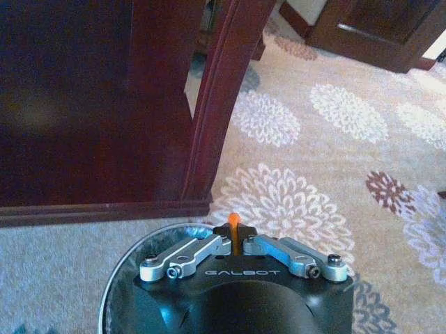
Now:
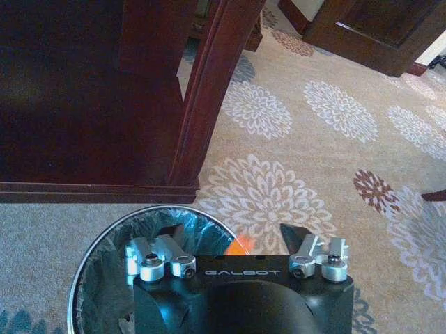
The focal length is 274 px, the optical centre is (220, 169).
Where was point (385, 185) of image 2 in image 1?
[399, 185]
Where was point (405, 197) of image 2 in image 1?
[420, 197]
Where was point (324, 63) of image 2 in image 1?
[328, 66]
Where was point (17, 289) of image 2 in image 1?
[46, 308]
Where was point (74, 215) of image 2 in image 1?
[95, 234]
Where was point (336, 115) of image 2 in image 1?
[344, 118]
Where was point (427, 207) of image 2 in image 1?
[444, 205]
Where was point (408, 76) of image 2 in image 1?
[416, 72]
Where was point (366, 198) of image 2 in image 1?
[380, 200]
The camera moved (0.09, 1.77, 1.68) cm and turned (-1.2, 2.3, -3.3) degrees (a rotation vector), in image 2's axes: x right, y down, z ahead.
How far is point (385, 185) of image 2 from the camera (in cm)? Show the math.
Match in image 1: (399, 185)
Lens distortion: small
With the camera's turn undone = (399, 185) rotated by (1.2, -2.3, 3.3) degrees = (382, 189)
Disparity in y = 189 − 185 = 4 px, too small to triangulate
Estimated depth ≈ 107.8 cm
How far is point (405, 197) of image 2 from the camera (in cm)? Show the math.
Match in image 1: (420, 197)
Lens distortion: small
With the camera's turn undone = (420, 197) rotated by (1.2, -2.3, 3.3) degrees = (401, 201)
Disparity in x = 401 − 405 = -4 px, too small to triangulate
Estimated depth ≈ 107.6 cm
